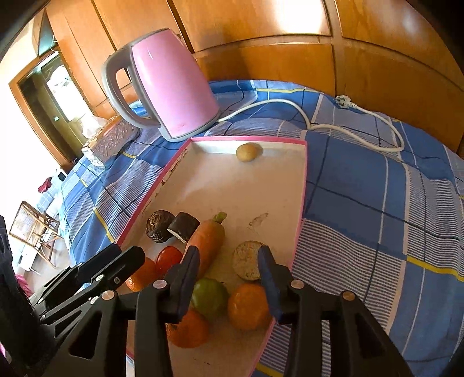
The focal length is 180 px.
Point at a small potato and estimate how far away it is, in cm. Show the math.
Position in the image: (247, 152)
Endpoints: (236, 156), (260, 148)
Apparent size = √((260 − 236)² + (156 − 148)²) = 25 px
Real size ≈ 3.6 cm
Distance from the camera = focal length × real size ÷ apparent size = 180 × 3.6 ÷ 25 = 25.9 cm
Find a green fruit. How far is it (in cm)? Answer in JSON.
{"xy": [210, 296], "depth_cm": 12.8}
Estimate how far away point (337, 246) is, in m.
0.152
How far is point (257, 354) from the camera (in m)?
0.092
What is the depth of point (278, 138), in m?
0.226
